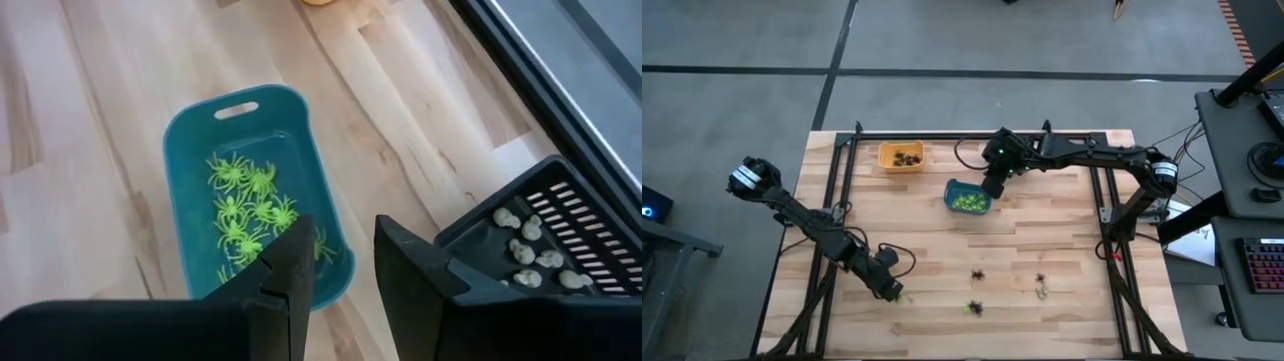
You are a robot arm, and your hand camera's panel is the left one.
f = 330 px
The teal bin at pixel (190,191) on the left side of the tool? yes
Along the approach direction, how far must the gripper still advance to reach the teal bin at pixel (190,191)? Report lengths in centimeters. approximately 12.7 centimeters
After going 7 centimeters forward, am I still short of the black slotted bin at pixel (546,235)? yes
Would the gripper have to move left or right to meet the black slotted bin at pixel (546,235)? right
